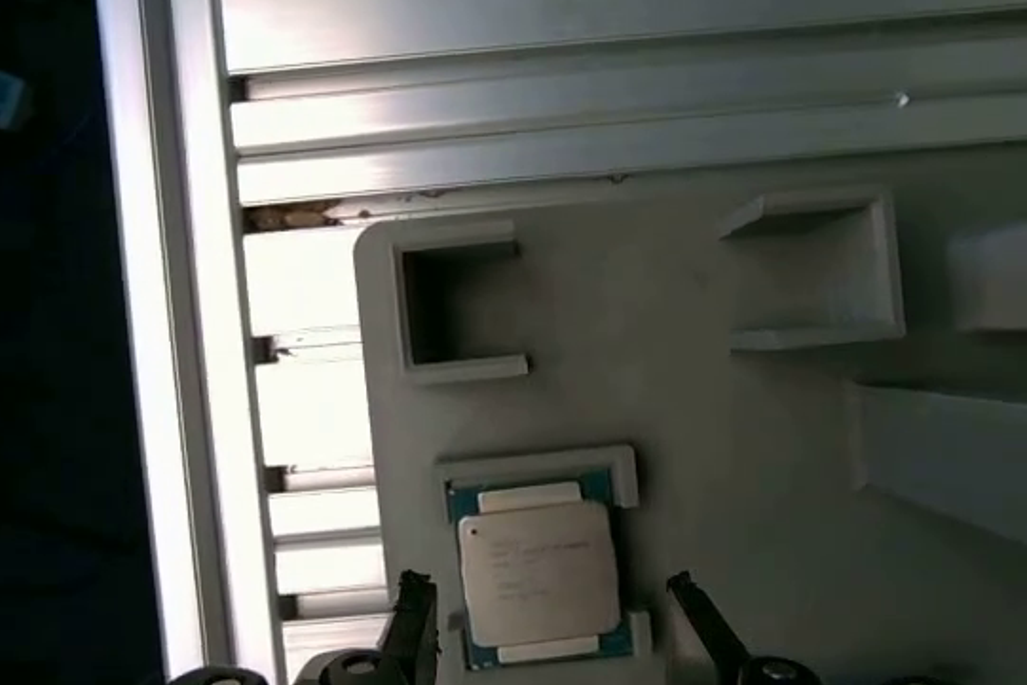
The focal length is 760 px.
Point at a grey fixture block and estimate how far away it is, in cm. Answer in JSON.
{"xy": [817, 260], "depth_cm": 22.0}
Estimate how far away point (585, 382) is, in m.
0.223
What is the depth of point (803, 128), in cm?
22.8
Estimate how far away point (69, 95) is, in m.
1.058
